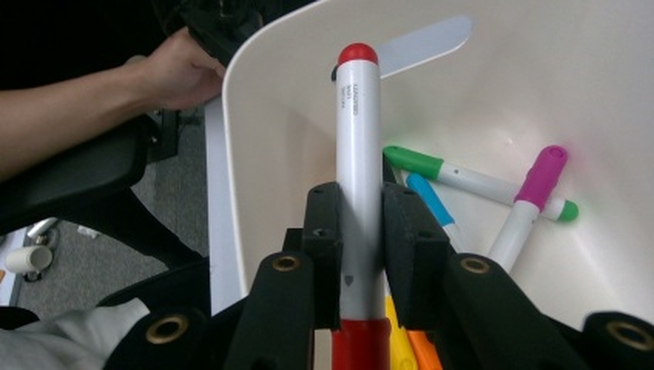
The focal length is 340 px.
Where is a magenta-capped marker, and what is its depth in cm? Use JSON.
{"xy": [542, 179], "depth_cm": 20.8}
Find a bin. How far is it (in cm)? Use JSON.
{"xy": [543, 82], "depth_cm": 20.6}
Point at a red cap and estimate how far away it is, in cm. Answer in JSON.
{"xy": [357, 51], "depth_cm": 10.7}
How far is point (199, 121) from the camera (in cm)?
129.5
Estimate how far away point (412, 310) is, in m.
0.073
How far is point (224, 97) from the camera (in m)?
0.144
